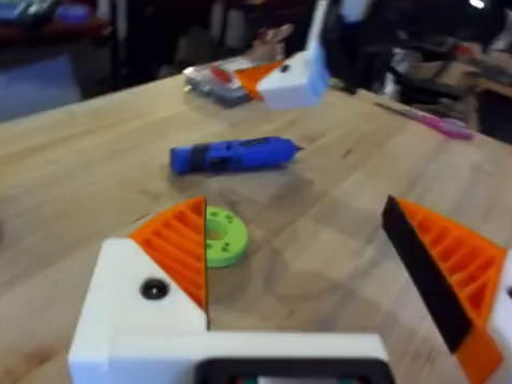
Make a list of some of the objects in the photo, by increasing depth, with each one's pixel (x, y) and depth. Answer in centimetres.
green ring: [226, 234], 46.4 cm
clear plastic package: [226, 91], 77.0 cm
pink scissors: [450, 128], 80.4 cm

